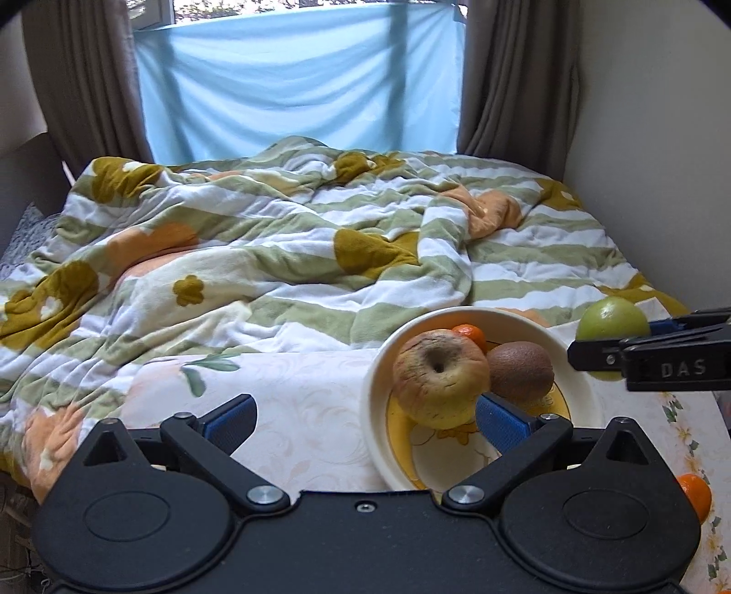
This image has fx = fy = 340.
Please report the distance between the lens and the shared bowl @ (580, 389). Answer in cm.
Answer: The camera is 24.5 cm from the shared bowl @ (580, 389).
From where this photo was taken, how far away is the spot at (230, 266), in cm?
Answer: Looks like 61.5 cm.
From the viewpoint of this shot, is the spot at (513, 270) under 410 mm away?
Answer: nope
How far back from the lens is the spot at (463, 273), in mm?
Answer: Estimated at 616 mm.
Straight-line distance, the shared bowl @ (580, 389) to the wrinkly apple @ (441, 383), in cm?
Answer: Roughly 13.9 cm in a straight line.
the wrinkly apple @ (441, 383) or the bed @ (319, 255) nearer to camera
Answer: That's the wrinkly apple.
